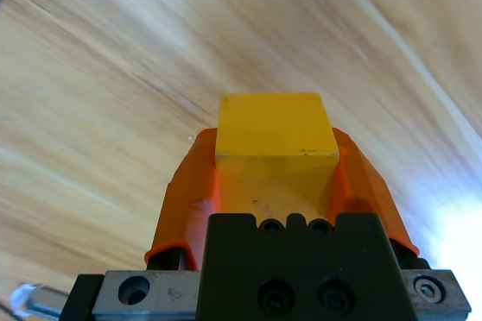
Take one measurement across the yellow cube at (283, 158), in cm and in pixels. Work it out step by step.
Real span ≈ 4.2 cm
Opposite edges: (216, 158), (338, 158)
Span in the image = 338 - 216 = 122 px
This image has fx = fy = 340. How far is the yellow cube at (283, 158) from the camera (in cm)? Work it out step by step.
Distance = focal length · real span / span in the image = 340 · 4.2 / 122 = 11.7 cm
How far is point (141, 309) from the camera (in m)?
0.074
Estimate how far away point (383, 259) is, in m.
0.071
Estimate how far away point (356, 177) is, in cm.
11.0
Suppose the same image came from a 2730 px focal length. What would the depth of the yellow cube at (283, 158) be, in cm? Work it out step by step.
Distance = focal length · real span / span in the image = 2730 · 4.2 / 122 = 94.0 cm
